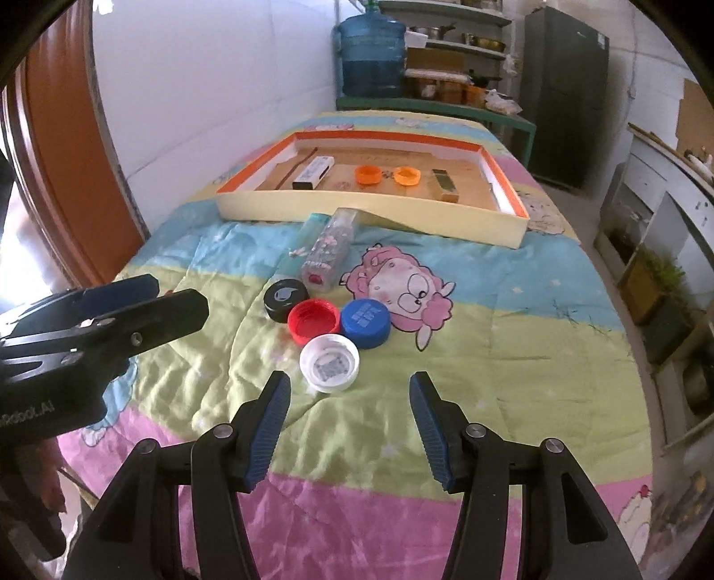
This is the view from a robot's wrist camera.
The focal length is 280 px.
The red cap seen at x=316, y=316 appears at a camera distance of 6.6 inches.
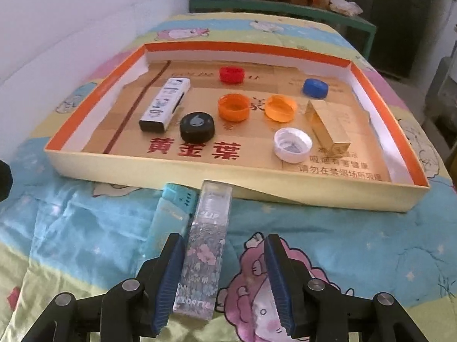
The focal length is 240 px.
The white cap appears at a camera distance of 7.2 inches.
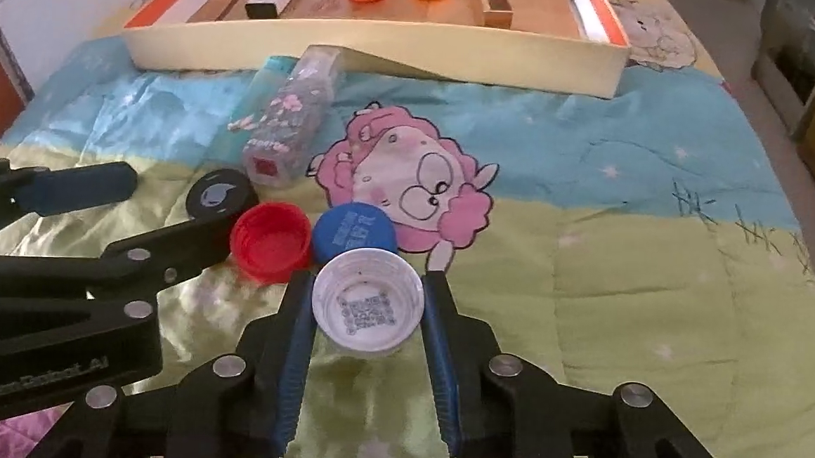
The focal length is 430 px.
The red cap seen at x=272, y=233 appears at a camera distance of 6.2 inches.
